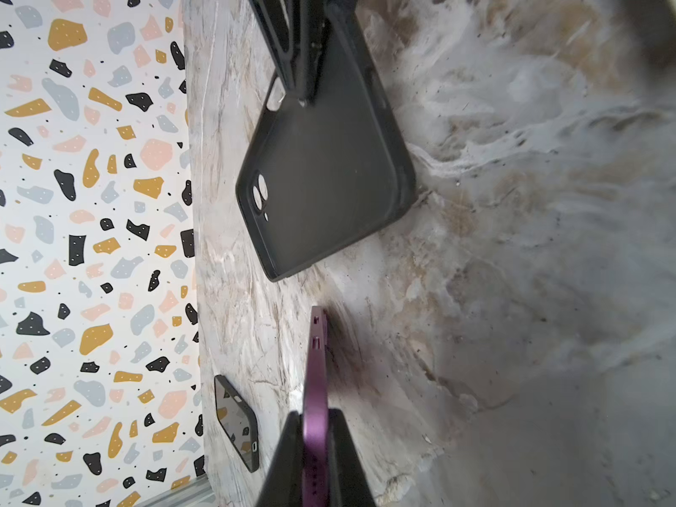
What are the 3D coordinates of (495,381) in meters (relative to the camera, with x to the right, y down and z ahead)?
(0.066, 0.051, 0.125)

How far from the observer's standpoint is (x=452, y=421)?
0.460ft

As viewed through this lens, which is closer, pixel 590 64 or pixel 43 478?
pixel 590 64

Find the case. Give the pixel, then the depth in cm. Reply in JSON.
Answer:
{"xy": [328, 184], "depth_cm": 12.3}

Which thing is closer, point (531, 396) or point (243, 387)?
point (531, 396)

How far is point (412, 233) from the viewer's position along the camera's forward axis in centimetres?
15.5

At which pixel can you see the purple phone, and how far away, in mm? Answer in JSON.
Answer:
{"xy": [317, 364], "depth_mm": 105}

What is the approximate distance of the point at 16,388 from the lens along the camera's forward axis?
429mm

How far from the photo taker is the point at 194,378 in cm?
61.1

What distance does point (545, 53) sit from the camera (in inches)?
4.35

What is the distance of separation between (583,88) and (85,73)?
0.689 m

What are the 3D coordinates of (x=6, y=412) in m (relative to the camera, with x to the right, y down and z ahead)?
(-0.568, 0.252, 0.421)

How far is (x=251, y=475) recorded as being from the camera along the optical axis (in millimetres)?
365

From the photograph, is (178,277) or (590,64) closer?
(590,64)

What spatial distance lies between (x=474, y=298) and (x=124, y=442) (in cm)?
72.6

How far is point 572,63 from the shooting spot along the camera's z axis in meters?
0.105

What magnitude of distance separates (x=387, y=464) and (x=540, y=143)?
0.175 metres

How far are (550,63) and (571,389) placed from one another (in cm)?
10.6

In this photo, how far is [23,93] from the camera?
42.9 cm
